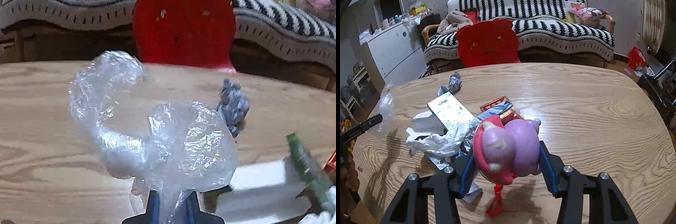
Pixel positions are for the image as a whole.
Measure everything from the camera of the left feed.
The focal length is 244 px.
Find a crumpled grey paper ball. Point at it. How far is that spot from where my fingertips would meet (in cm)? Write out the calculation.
Where the fingertips would meet: at (168, 199), depth ≈ 13.1 cm
Crumpled grey paper ball: at (232, 107), depth ≈ 30.1 cm
Forward = object depth − fingertip depth = 30.1 − 13.1 = 17.0 cm
Right of the fingertips ≈ 8.1 cm
Down from the fingertips ≈ -7.1 cm
Distance = √(forward² + right² + down²) = √(17.0² + 8.1² + (-7.1)²) = 20.1 cm
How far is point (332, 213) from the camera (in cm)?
19.0
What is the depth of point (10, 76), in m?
0.32
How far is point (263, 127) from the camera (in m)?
0.32
